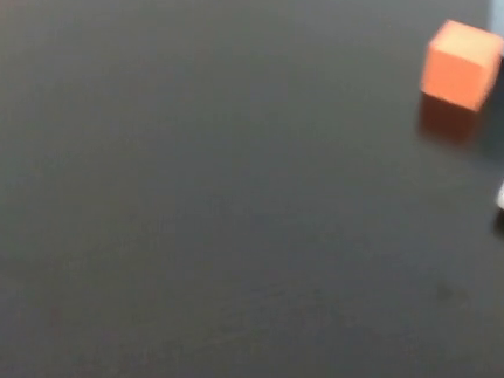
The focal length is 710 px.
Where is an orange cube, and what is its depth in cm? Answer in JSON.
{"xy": [462, 64], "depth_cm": 43.4}
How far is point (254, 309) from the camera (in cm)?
32.1
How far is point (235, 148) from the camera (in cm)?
40.9
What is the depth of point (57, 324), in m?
0.312
